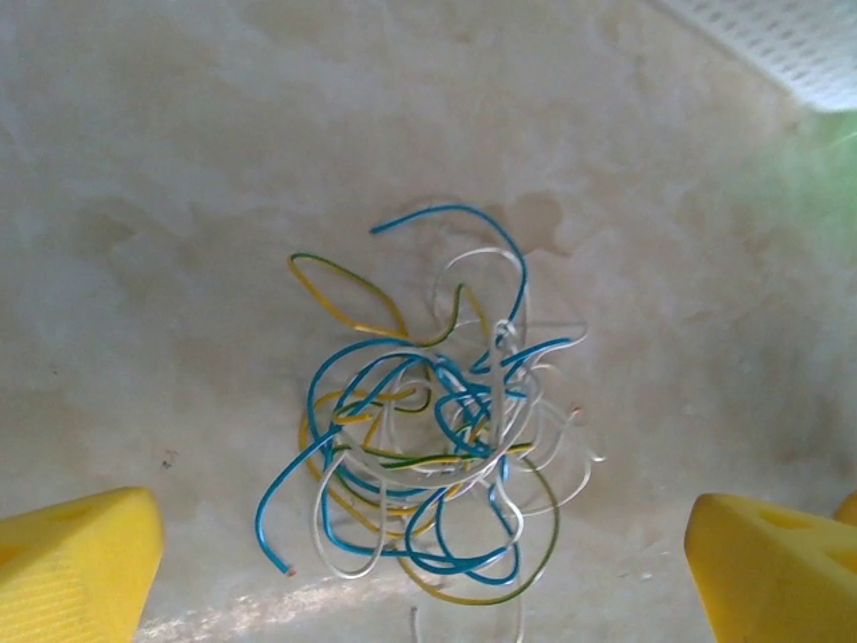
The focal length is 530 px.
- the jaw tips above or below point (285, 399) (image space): below
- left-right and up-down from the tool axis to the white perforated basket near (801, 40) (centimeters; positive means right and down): 17.9, -8.5
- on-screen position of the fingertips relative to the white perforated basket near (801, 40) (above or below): below
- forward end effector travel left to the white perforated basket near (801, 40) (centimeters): 21.4
